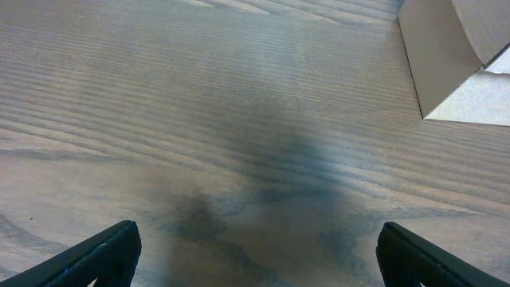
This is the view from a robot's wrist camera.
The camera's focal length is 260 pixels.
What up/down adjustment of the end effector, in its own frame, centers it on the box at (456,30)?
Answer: up by 6.4 cm
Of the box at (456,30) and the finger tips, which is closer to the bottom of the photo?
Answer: the finger tips
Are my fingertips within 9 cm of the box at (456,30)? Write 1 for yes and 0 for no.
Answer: 0
